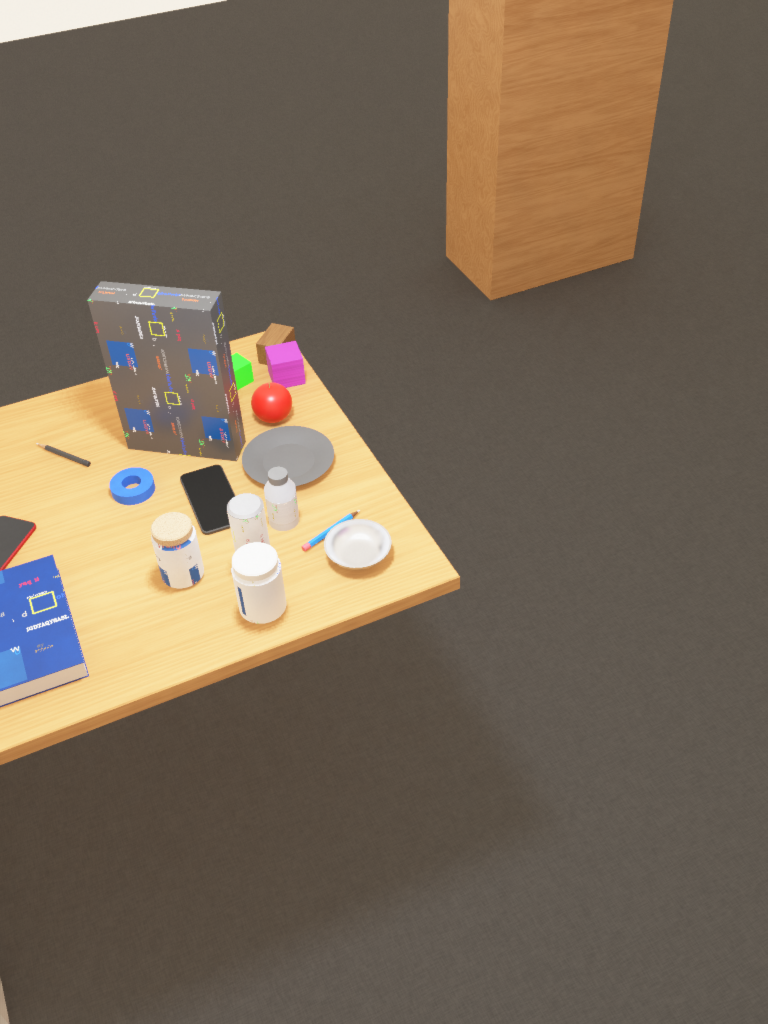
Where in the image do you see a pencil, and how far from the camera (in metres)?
(326, 531), 1.608 metres

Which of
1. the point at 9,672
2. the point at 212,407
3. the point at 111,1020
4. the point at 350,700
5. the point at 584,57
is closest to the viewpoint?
the point at 9,672

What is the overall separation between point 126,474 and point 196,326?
0.980 feet

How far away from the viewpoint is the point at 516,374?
10.127 ft

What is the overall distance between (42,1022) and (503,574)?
136.3 cm

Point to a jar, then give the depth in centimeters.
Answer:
(177, 550), 148.2 centimeters

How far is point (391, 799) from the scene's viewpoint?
2.090m

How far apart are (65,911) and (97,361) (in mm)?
1780

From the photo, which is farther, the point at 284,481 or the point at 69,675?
the point at 284,481

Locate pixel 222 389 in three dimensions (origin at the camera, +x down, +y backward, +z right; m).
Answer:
(-0.196, -1.639, -0.258)

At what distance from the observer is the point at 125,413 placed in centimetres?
172.0

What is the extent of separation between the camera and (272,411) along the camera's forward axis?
5.823ft

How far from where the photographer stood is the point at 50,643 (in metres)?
1.437

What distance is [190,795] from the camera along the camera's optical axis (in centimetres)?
211.1

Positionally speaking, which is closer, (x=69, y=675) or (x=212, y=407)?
(x=69, y=675)

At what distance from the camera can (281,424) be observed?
5.952 ft

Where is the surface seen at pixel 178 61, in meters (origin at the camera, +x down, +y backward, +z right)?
(-2.160, -4.922, -0.985)

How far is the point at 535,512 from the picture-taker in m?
2.666

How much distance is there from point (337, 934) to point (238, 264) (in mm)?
2395
